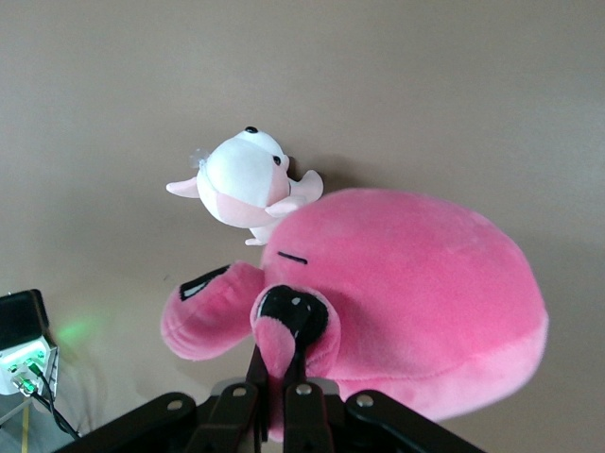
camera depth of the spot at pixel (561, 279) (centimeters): 41.9
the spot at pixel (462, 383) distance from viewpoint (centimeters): 18.0
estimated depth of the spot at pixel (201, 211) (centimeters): 61.3
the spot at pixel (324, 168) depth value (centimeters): 51.2
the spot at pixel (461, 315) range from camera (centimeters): 18.7
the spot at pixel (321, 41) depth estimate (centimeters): 48.5
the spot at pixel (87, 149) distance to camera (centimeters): 70.3
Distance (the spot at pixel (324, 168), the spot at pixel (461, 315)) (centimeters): 35.4
